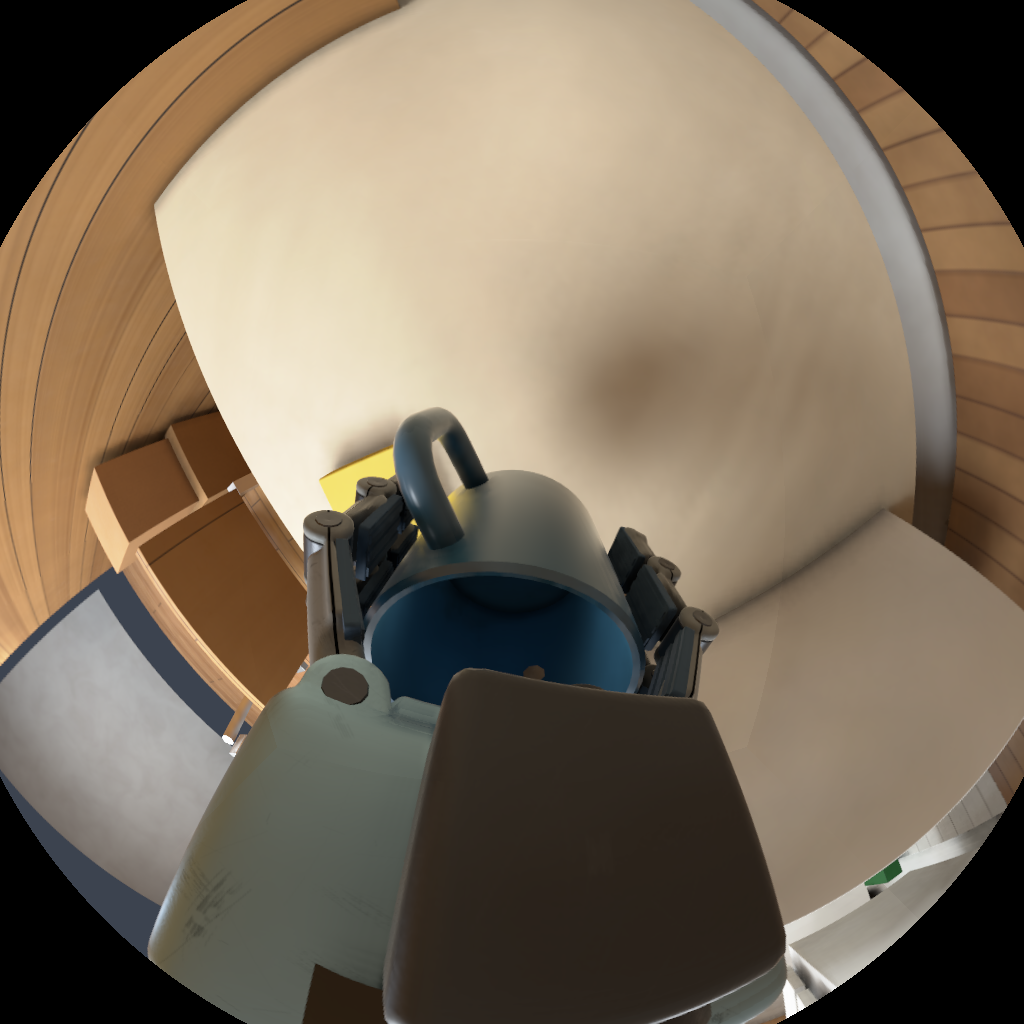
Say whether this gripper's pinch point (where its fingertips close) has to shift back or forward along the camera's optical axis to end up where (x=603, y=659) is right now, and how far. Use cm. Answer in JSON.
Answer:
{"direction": "back", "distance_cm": 2.6}

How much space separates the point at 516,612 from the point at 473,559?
118 mm

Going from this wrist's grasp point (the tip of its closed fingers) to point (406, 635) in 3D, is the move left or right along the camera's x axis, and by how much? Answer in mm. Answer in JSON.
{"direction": "left", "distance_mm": 42}

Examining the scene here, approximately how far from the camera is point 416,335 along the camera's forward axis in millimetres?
236

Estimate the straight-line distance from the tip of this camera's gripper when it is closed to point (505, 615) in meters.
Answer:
0.06

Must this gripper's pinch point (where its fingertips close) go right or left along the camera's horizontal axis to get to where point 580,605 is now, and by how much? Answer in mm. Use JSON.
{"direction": "right", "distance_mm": 34}

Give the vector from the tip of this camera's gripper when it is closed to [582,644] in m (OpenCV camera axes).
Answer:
(0.031, 0.039, -0.005)

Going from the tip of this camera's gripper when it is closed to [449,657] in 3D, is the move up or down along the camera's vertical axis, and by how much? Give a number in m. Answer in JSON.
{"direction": "down", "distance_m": 0.046}

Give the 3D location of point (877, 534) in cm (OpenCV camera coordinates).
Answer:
(44.0, 2.7, 25.1)

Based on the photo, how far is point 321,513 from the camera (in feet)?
0.29

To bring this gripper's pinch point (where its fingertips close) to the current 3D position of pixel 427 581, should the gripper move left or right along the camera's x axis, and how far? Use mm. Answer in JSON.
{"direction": "left", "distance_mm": 21}

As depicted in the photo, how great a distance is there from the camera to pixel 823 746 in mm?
146

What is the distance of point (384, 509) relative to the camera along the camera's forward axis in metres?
0.10

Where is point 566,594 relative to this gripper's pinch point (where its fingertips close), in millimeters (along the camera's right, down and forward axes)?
(29, 25, 35)

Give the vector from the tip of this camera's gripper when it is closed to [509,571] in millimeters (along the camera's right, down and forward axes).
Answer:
(-1, -6, -69)

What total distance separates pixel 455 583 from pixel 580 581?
0.379ft

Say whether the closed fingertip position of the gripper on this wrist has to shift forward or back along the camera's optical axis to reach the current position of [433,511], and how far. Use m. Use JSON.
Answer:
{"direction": "back", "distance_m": 0.061}

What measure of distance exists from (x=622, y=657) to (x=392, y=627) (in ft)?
0.27

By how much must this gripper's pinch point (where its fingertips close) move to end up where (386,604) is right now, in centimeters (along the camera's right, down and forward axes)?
(-3.4, 0.5, -6.2)

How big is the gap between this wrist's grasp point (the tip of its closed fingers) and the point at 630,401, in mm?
173
